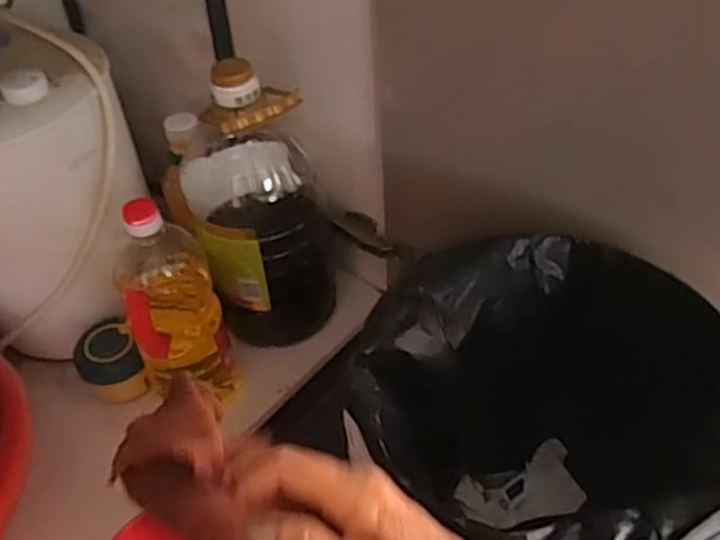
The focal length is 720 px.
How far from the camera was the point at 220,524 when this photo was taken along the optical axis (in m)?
0.307

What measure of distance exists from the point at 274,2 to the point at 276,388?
44.4 cm

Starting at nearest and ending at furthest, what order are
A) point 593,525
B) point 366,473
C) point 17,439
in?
1. point 366,473
2. point 593,525
3. point 17,439

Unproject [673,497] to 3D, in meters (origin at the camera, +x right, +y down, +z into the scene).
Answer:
(0.217, 0.158, 0.502)

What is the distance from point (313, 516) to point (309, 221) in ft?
1.705

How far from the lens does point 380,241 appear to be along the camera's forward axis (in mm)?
885

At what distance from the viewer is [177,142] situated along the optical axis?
82.6 cm

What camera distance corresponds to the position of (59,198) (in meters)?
0.748

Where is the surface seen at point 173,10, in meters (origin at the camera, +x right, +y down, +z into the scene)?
(-0.219, -0.303, 0.842)

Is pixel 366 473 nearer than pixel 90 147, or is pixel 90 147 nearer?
pixel 366 473

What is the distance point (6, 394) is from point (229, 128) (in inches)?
13.15

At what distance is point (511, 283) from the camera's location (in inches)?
24.49

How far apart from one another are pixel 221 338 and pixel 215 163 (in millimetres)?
193

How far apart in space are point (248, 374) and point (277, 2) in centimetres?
44.0

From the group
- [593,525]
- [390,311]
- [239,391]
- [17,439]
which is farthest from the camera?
[239,391]

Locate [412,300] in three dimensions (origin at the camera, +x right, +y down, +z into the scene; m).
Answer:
(0.042, 0.025, 0.579)

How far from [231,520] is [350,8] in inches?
21.21

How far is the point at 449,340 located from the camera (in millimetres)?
590

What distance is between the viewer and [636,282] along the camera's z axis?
58.7 centimetres

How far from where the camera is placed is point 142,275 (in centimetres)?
70.9

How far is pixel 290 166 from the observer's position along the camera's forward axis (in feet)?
2.506

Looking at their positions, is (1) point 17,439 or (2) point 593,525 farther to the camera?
(1) point 17,439
